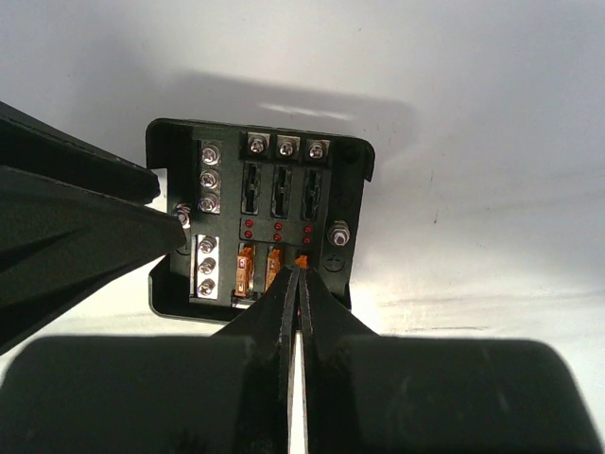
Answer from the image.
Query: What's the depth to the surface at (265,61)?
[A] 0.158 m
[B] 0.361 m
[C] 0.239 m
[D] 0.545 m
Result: [A] 0.158 m
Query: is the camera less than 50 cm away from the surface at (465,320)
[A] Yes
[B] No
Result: [A] Yes
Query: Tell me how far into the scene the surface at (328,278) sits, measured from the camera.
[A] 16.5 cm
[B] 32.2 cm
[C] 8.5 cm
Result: [A] 16.5 cm
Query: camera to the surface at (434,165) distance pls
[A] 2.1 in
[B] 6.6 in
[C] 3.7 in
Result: [B] 6.6 in
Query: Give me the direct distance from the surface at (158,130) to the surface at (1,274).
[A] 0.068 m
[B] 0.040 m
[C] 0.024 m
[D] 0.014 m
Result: [A] 0.068 m
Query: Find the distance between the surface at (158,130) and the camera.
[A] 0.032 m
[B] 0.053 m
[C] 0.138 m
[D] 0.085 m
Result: [C] 0.138 m
